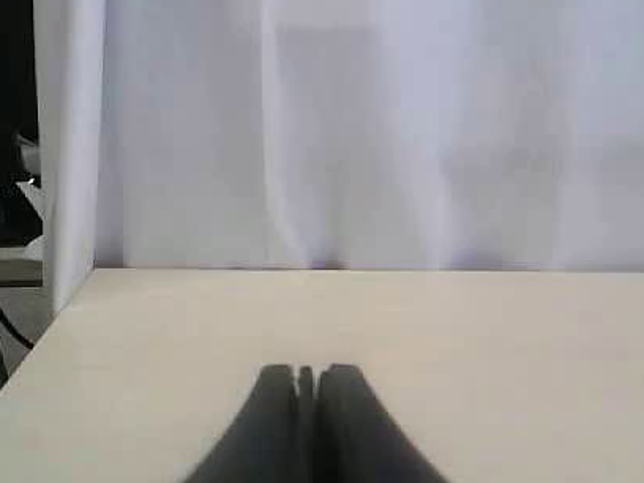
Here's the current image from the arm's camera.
Find the depth of point (264, 464). Measure in cm. Reply in plain English.
Point (264, 464) sits about 8.3 cm away.

Find the depth of point (570, 346). Measure in cm. Reply in plain English.
Point (570, 346) sits about 57.7 cm away.

Find the depth of point (572, 180). Measure in cm. Reply in plain English.
Point (572, 180) sits about 66.4 cm away.

Find the depth of point (150, 436). Measure in cm. Reply in plain English.
Point (150, 436) sits about 48.8 cm away.

Find the depth of point (146, 109). Measure in cm. Reply in plain English.
Point (146, 109) sits about 65.5 cm away.

